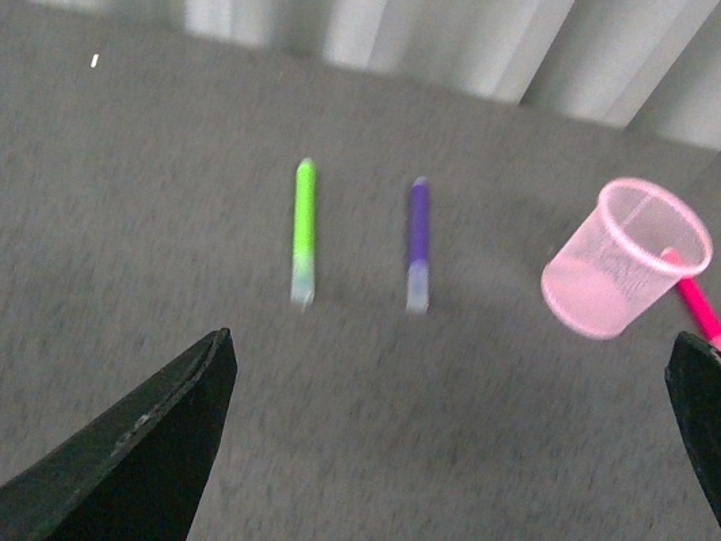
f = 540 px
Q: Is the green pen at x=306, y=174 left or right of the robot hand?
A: left
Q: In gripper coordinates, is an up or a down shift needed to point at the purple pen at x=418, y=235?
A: down
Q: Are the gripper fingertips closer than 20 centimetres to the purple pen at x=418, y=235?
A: no
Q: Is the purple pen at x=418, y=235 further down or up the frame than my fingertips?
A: up
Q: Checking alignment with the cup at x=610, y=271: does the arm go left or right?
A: right
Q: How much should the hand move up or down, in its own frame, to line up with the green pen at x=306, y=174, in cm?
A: down by 10.6 centimetres
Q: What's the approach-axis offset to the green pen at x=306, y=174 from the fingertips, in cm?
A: 33.4 centimetres
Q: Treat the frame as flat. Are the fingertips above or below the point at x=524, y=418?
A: above
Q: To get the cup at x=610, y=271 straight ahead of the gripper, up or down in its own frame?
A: down
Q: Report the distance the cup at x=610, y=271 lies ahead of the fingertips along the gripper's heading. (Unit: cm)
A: 24.2 centimetres
